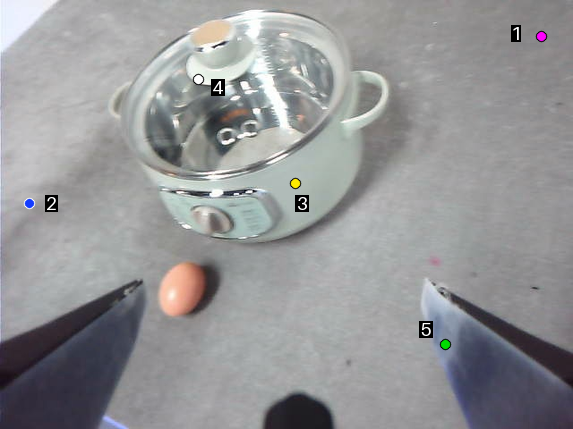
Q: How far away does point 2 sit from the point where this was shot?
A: roughly 57.5cm
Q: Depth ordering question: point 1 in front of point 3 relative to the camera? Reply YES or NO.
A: NO
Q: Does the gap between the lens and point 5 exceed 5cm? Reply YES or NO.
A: YES
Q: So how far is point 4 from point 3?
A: roughly 14.4cm
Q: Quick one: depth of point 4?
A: roughly 39.8cm
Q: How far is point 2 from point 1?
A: roughly 74.0cm
